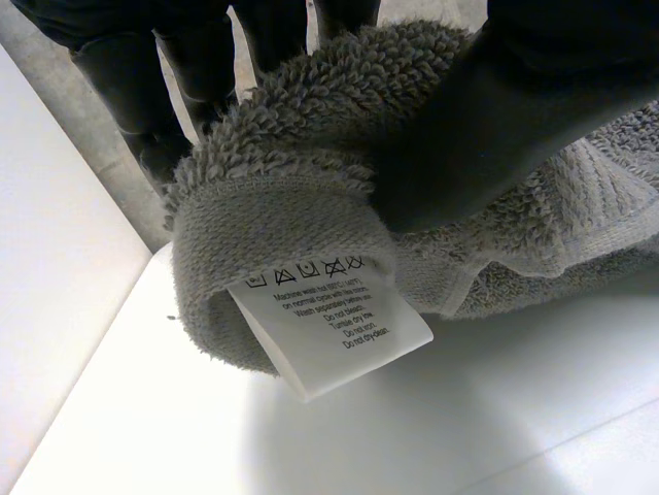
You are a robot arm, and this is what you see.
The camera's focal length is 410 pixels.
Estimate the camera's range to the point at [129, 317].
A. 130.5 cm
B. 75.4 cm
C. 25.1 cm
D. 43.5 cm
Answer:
D. 43.5 cm
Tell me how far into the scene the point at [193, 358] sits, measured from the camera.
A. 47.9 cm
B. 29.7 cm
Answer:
B. 29.7 cm
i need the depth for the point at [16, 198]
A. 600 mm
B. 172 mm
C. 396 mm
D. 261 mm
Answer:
C. 396 mm
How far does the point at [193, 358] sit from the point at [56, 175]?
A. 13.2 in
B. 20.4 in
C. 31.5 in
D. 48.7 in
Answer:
A. 13.2 in
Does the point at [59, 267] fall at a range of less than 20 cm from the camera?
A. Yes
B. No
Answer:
B. No
